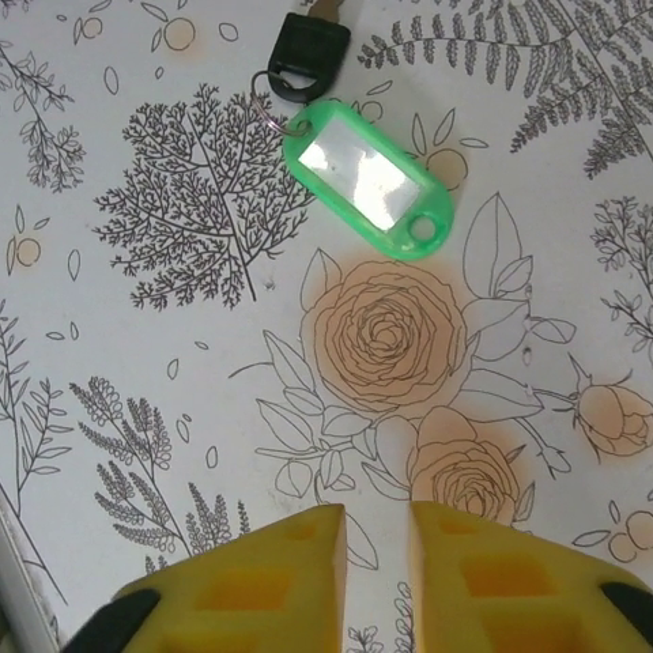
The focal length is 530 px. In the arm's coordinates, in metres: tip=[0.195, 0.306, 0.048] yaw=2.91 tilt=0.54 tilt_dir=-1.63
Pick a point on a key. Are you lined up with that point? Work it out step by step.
Key: at (310, 46)
Where the gripper would land: (391, 486)
Gap right in the picture: about -0.018 m
Gap up in the picture: about 0.110 m
Picture right, in the arm's axes = (cos(yaw), sin(yaw)) = (cos(2.91), sin(2.91)) = (-0.973, 0.230)
Picture up, in the arm's axes = (-sin(yaw), cos(yaw)) = (-0.230, -0.973)
Move = gap right * picture right + gap up * picture up = -0.018 * (-0.973, 0.230) + 0.110 * (-0.230, -0.973) = (-0.008, -0.111) m
New position = tip + move = (0.195, 0.306) + (-0.008, -0.111) = (0.187, 0.195) m
Length of the move = sqrt((-0.008)^2 + (-0.111)^2) = 0.111 m
Lined up (within 0.02 m)? 0.111 >= 0.02, so no
